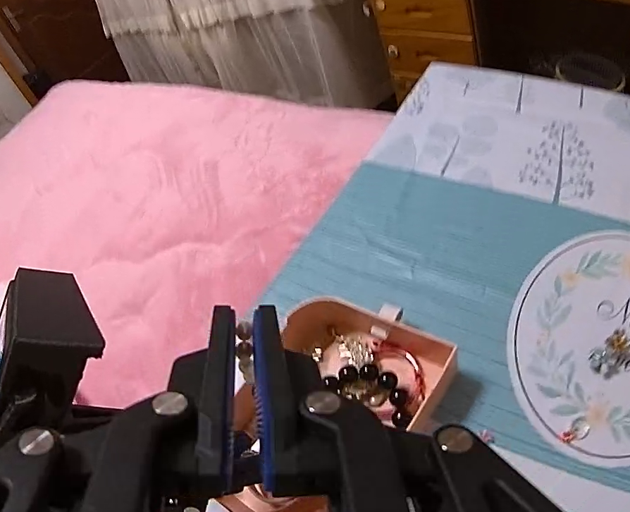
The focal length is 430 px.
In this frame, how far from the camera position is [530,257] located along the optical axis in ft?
1.163

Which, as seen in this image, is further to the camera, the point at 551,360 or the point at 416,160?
the point at 416,160

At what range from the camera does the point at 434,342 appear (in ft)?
0.967

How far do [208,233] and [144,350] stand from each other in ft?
0.722

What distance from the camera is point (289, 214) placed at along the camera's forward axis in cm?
66.1

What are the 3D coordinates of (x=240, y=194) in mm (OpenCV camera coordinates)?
(-126, -104, 725)

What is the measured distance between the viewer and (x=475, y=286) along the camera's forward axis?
0.358 meters

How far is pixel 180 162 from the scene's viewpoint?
2.785ft

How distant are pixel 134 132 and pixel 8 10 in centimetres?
237.9

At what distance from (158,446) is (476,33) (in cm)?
126.8

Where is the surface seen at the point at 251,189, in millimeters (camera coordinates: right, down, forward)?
(-107, -113, 724)

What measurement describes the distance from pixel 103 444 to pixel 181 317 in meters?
0.565

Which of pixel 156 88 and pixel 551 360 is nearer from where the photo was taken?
pixel 551 360

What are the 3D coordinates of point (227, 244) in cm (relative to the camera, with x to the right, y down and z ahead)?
(-13.6, -1.8, 66.6)

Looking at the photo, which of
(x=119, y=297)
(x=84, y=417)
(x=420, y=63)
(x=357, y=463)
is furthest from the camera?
(x=420, y=63)

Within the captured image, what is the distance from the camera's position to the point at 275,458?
72 mm

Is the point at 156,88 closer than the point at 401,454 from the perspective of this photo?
No

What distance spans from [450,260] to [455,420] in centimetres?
14.6

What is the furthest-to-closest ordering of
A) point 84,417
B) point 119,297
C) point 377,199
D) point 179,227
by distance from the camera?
point 179,227 > point 119,297 > point 377,199 > point 84,417

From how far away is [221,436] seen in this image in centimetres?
7.3

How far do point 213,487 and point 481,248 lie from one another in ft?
1.172

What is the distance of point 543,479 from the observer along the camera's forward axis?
0.246 metres

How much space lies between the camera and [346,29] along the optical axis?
1.257 m
